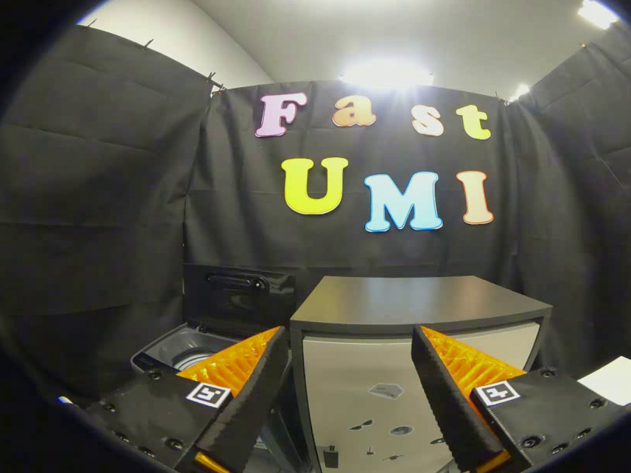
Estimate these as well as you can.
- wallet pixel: Wallet not found
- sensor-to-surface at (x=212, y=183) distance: 1165 millimeters
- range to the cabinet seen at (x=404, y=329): 291 millimeters
